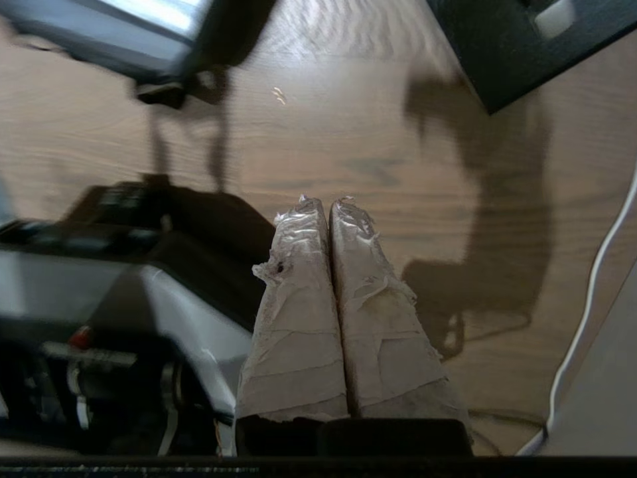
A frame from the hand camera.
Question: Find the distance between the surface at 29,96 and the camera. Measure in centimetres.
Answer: Somewhere near 65.1 cm.

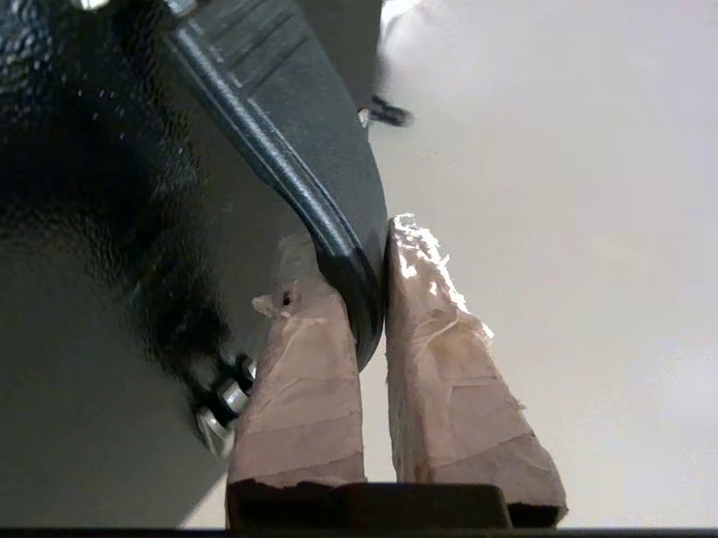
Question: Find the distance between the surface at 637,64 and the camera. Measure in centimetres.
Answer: Somewhere near 41.5 cm.

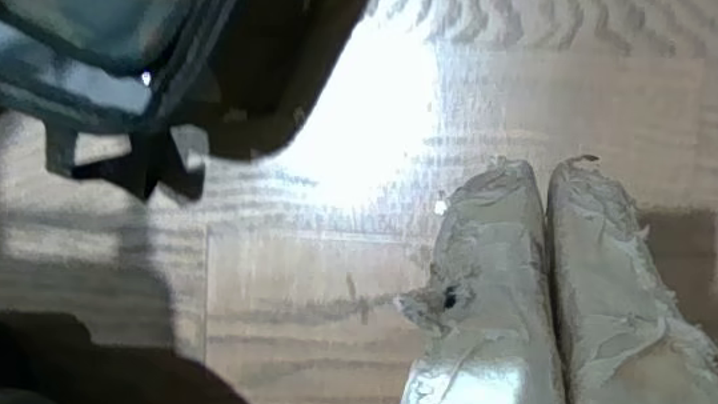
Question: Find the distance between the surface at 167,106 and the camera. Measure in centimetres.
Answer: Somewhere near 44.2 cm.

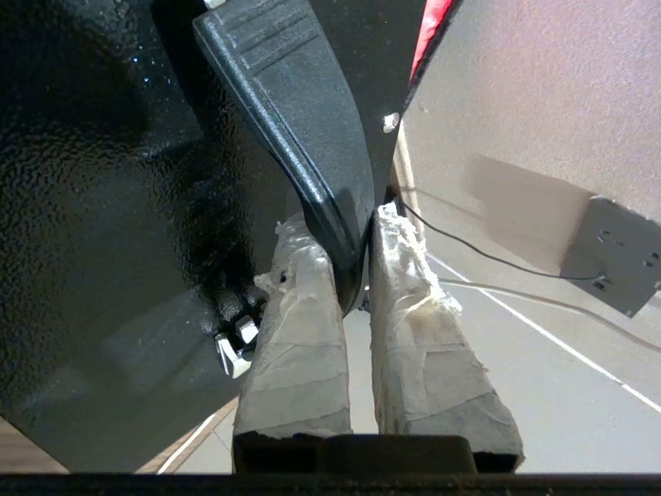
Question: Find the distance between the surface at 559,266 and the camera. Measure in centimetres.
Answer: Somewhere near 55.2 cm.

